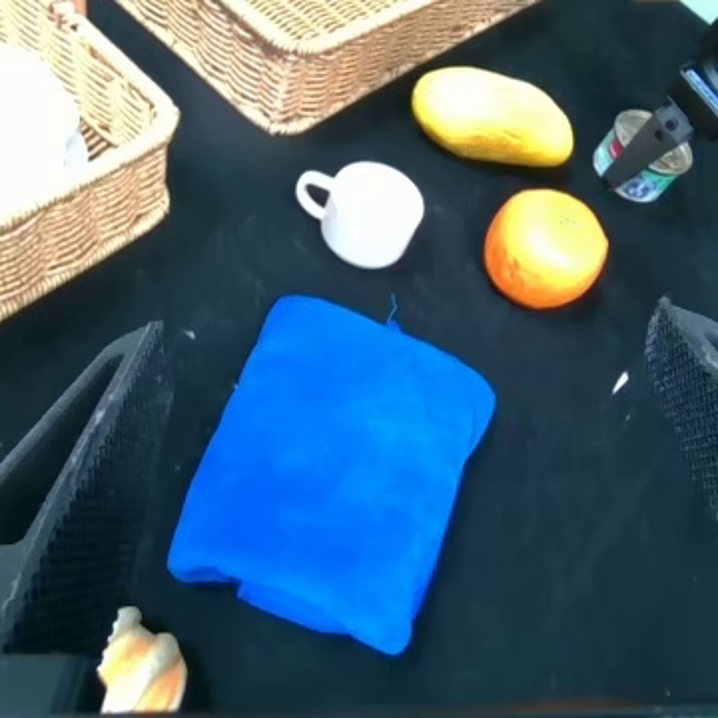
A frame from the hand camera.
<question>Would a 170 mm slot accommodate the cloth widthwise? Answer yes or no.</question>
<answer>Yes</answer>
<question>Tell me the distance from the viewpoint to the cloth. Roughly is fine.</question>
<answer>Roughly 288 mm</answer>
